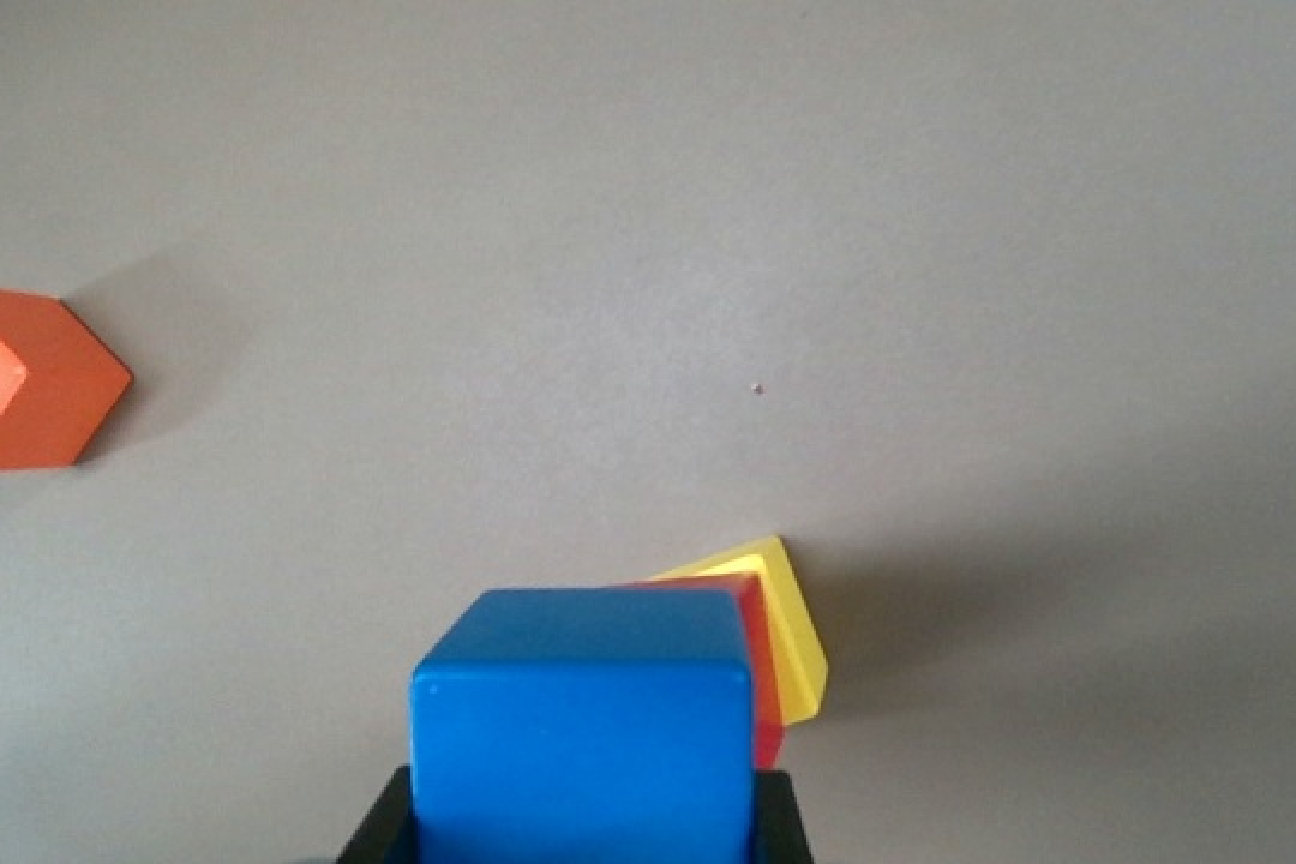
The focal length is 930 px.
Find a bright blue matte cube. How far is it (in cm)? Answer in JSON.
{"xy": [582, 714], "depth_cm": 13.8}
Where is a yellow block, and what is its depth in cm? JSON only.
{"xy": [793, 637], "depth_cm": 26.5}
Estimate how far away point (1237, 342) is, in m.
0.277
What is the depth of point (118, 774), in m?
0.383
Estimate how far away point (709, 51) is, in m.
0.308
